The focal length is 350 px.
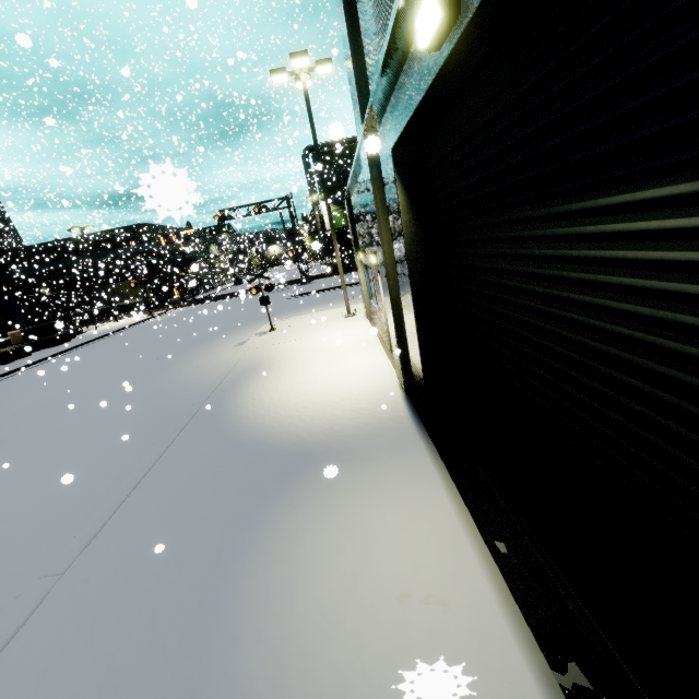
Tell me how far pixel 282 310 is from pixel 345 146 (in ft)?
102

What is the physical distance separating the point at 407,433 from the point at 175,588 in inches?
147

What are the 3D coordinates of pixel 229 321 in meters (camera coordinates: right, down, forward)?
(-8.22, -1.91, 24.03)

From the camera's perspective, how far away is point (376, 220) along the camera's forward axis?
6484 millimetres

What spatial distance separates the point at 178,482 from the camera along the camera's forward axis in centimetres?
581

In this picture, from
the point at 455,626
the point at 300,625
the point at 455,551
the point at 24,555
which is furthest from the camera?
the point at 24,555

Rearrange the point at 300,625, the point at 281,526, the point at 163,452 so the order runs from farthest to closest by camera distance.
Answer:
the point at 163,452
the point at 281,526
the point at 300,625

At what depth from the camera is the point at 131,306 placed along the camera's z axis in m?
44.0

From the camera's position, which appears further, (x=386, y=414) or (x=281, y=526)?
(x=386, y=414)

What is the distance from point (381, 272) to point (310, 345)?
6.01m

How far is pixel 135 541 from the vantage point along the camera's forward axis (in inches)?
183

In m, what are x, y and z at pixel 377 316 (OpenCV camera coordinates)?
(0.99, -1.18, 12.43)

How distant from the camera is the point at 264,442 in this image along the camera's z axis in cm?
651

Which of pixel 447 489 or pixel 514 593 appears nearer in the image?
pixel 514 593

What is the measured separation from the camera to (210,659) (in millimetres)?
3059

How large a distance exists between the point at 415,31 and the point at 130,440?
30.8ft

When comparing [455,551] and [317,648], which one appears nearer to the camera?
[317,648]

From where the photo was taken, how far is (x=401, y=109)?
162 inches

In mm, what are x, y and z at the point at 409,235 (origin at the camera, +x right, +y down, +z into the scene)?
(923, -1769, 5418)

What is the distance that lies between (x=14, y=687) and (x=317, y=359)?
842 cm

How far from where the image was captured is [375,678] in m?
2.69

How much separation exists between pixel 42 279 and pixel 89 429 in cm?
5209

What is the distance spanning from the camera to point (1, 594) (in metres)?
4.57
